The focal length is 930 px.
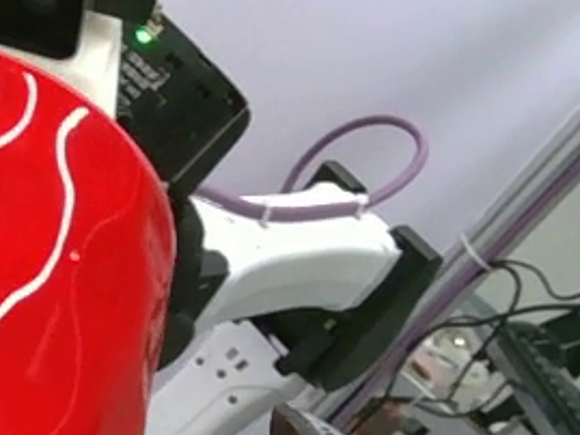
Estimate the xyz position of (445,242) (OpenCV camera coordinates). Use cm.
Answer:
(13.7, 2.4, 91.2)

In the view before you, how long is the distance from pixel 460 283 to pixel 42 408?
799mm

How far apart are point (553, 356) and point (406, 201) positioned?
0.30 m

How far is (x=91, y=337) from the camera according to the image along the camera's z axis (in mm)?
124

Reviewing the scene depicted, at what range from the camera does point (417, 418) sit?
0.95 metres

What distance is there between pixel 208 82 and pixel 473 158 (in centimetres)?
58.4

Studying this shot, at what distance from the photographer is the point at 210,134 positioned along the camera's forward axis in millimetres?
331

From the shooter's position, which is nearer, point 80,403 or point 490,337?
point 80,403

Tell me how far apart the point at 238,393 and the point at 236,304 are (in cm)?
15.0

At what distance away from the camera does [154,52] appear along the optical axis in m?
0.32

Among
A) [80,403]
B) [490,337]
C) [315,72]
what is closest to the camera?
[80,403]

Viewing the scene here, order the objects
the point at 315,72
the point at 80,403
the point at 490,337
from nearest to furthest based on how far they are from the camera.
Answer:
the point at 80,403
the point at 315,72
the point at 490,337

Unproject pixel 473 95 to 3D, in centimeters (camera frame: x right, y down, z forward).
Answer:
(15.0, -10.3, 85.7)

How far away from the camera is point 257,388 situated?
1.946ft

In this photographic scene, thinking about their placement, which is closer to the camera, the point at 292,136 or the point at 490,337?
the point at 292,136

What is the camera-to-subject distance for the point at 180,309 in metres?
0.40

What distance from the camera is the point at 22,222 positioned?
4.76 inches

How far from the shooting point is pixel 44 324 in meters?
0.12

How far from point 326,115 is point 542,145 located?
0.19 meters

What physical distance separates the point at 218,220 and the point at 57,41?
20.5 cm

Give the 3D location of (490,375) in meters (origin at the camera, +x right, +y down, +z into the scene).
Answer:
(0.194, 0.161, 0.990)

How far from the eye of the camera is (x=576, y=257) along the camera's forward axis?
276.9 cm
